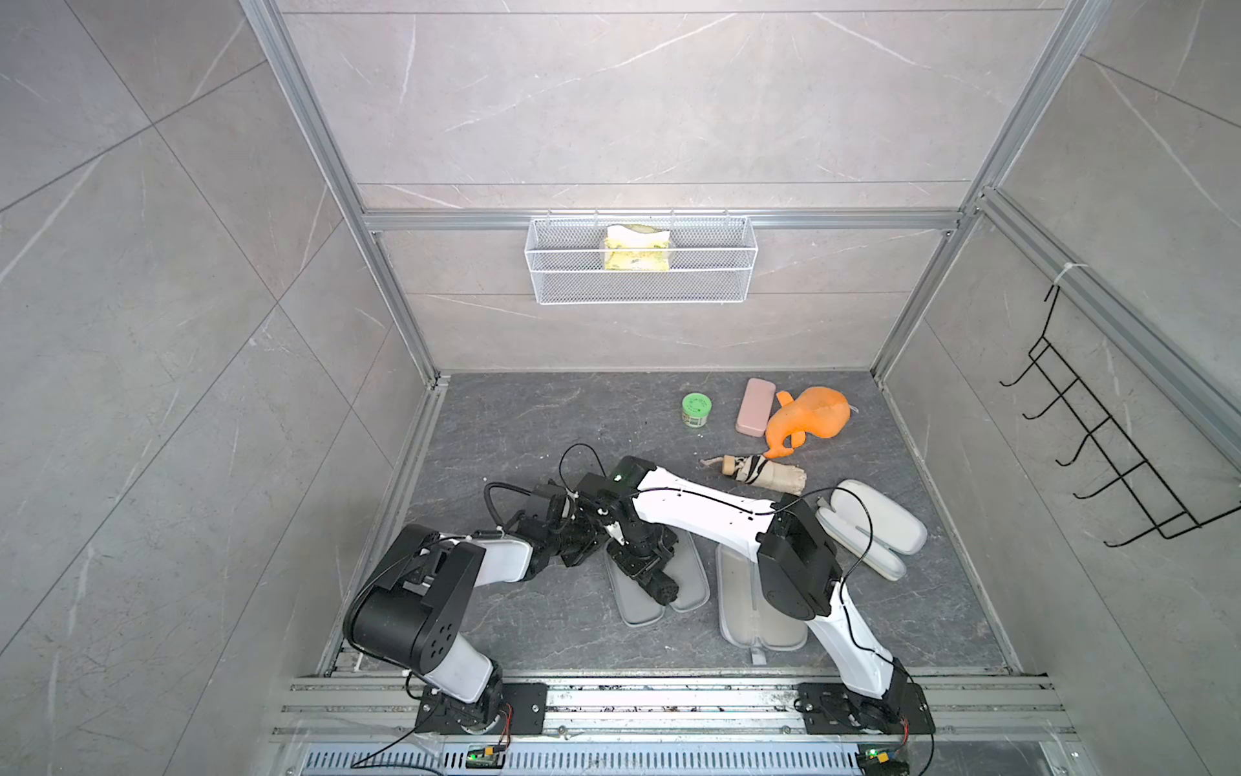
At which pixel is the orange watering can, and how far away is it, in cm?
(823, 411), 105.6 cm
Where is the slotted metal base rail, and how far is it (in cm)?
(556, 725), 73.9 cm
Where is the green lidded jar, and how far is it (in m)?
(697, 406), 1.102 m
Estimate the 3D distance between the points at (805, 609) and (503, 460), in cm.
73.1
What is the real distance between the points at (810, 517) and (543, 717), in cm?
53.8
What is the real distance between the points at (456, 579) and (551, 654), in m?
0.41
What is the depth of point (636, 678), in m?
0.79
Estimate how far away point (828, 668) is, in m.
0.80
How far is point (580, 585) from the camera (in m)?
0.88
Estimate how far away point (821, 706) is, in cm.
74.9
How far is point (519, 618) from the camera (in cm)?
84.6
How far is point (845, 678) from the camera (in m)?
0.65
